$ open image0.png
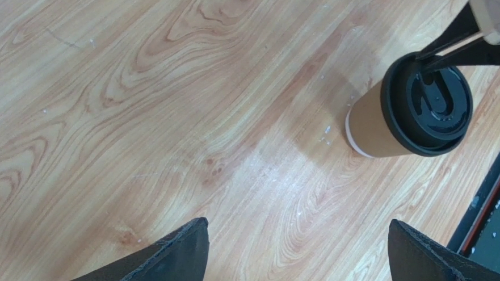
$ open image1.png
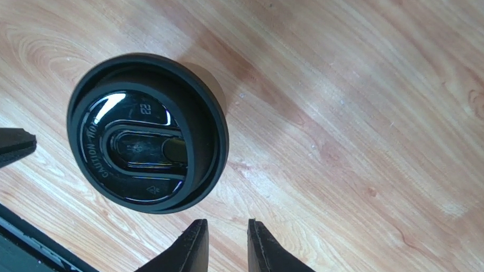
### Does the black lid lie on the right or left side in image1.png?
Left.

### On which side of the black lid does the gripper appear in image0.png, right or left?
Left.

